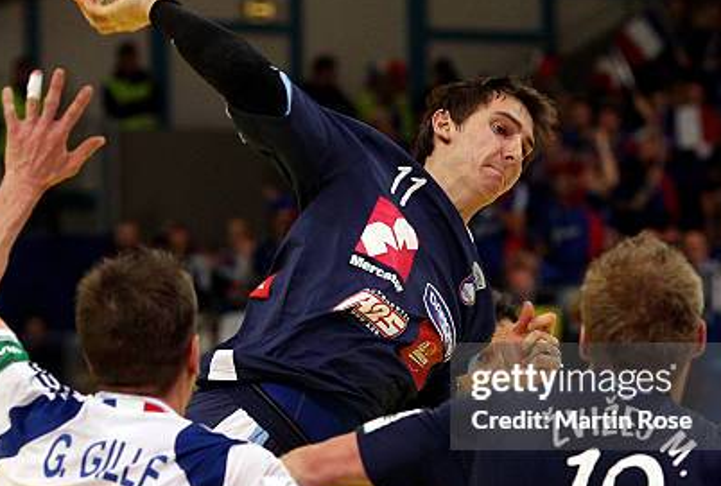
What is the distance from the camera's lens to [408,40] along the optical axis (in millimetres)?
28376

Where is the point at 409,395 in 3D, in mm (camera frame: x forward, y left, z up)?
(6592, -159, -491)

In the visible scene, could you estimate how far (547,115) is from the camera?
282 inches

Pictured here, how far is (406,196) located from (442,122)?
584 millimetres

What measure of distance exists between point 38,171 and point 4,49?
21194mm

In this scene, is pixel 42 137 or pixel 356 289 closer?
pixel 42 137

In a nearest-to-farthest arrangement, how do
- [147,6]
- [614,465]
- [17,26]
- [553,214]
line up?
[614,465]
[147,6]
[553,214]
[17,26]

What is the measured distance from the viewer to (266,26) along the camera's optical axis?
27.4 meters

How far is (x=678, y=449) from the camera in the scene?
4852 millimetres

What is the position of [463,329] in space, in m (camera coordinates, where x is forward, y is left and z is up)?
(6.81, -0.34, -0.29)

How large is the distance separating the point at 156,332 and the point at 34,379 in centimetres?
37

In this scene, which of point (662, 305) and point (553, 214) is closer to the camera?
point (662, 305)

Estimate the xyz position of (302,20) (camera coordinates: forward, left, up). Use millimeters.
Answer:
(27763, 789, 3010)

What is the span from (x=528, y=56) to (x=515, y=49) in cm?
27

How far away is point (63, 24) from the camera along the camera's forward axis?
2612cm

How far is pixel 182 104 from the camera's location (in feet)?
86.9

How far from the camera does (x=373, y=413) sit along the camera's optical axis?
6.45 metres

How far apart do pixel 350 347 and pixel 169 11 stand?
1171mm

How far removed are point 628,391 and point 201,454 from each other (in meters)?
1.04

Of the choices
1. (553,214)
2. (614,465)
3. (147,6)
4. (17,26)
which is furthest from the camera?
(17,26)

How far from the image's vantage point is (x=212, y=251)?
22.7 metres

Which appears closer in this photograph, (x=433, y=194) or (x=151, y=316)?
(x=151, y=316)

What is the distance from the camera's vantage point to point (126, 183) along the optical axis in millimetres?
22611
